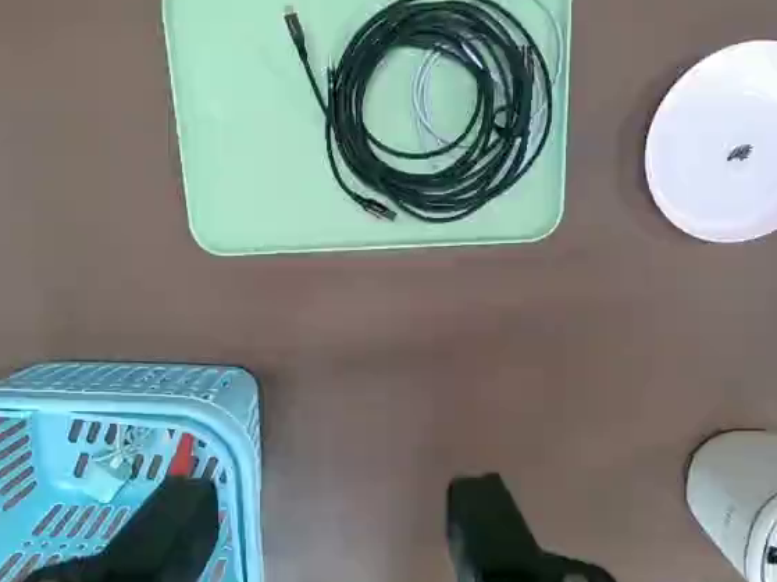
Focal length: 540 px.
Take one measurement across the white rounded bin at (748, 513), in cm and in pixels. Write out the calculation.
Actual size ≈ 16.2 cm
Edges: (747, 429), (747, 581)
Size in the image = 581 - 429 = 152 px
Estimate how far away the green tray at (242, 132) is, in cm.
52.8
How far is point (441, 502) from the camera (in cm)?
63.5
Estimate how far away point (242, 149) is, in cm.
53.5
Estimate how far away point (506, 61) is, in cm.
49.9
